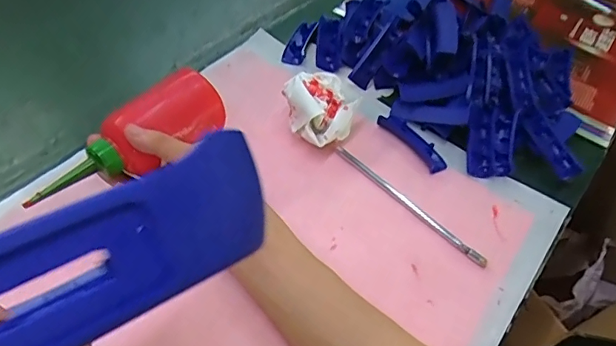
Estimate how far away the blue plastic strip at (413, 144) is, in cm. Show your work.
Edges: (381, 115), (441, 171)
True size: about 8.6 cm
Size in pixels = sqrt((441 - 381)^2 + (171 - 115)^2) = 82 px
Focal length: about 500 px
Distance from the camera = focal length * true size / size in pixels = 500 * 8.6 / 82 = 52.4 cm
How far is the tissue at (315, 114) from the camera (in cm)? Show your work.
Edges: (286, 100), (358, 100)
True size: about 7.2 cm
Size in pixels = 358 - 286 = 72 px
Distance from the camera = focal length * true size / size in pixels = 500 * 7.2 / 72 = 50.0 cm
